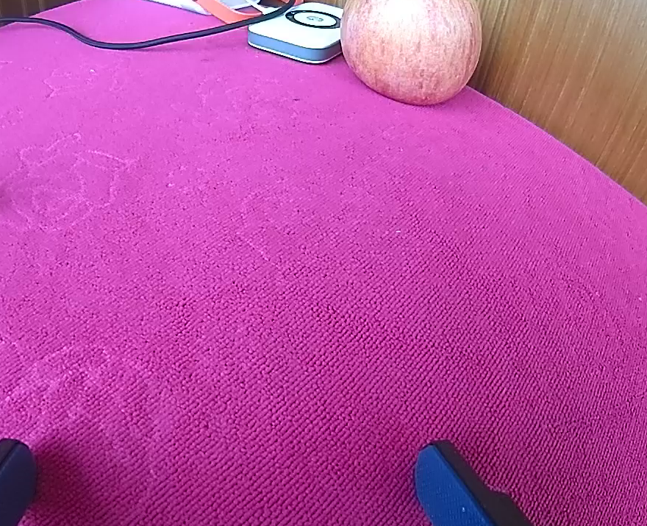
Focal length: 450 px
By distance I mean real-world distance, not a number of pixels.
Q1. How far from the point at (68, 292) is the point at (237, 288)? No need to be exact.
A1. Approx. 6 centimeters

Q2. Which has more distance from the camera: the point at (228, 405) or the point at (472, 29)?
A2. The point at (472, 29)

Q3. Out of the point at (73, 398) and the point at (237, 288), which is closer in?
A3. The point at (73, 398)

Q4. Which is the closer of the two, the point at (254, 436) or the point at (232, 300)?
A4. The point at (254, 436)

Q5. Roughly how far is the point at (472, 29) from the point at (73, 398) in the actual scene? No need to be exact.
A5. Approx. 25 centimeters

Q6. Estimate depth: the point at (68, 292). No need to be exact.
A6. Approx. 13 centimeters

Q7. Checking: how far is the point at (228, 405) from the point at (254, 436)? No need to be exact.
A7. Approx. 1 centimeter

